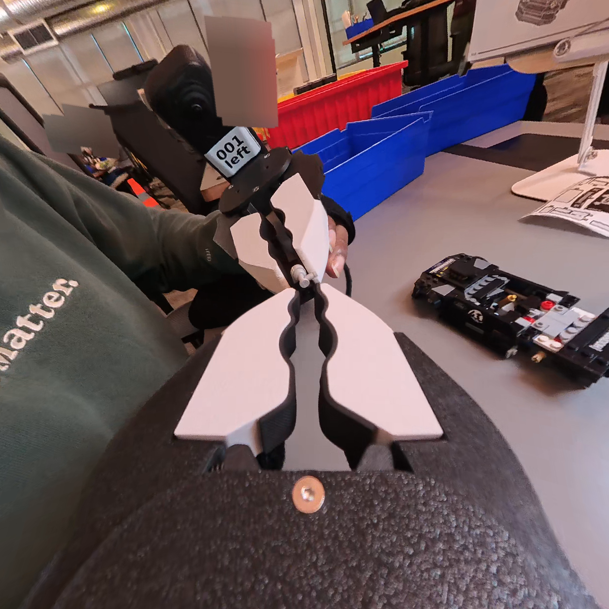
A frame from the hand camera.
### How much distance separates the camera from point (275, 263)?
15.4 centimeters.

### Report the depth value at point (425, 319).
26.7 centimeters.

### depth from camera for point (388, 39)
273.7 centimeters.

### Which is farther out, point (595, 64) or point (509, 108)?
Point (509, 108).

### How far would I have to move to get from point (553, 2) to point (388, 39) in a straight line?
349.1 centimeters.

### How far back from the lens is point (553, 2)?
27.0 centimeters.

